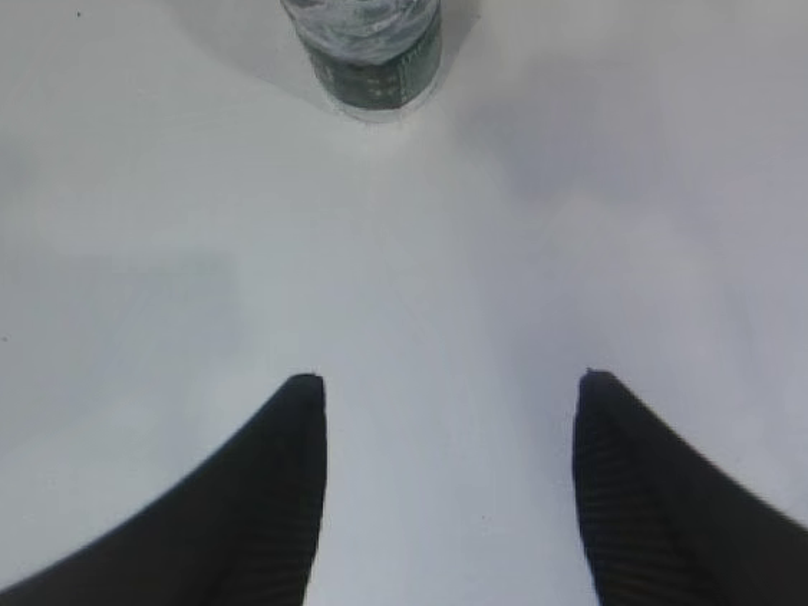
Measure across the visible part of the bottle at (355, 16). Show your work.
Physical size ≈ 5.6 cm
Edge pixels: (292, 19), (439, 14)
Size in the image = √((439 - 292)² + (19 - 14)²) = 147 px
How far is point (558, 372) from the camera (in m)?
0.321
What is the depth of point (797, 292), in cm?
32.5
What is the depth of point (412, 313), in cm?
32.6
